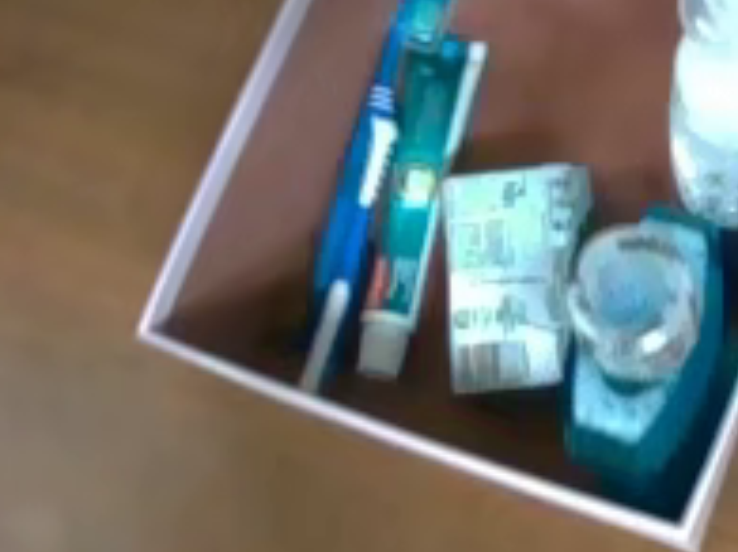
* **camera depth of the spot at <202, 470> (cm):** 50
* **camera depth of the spot at <187, 300> (cm):** 44
* **camera depth of the spot at <107, 202> (cm):** 55
* **camera depth of the spot at <679, 387> (cm):** 33
* **camera depth of the spot at <698, 179> (cm):** 37
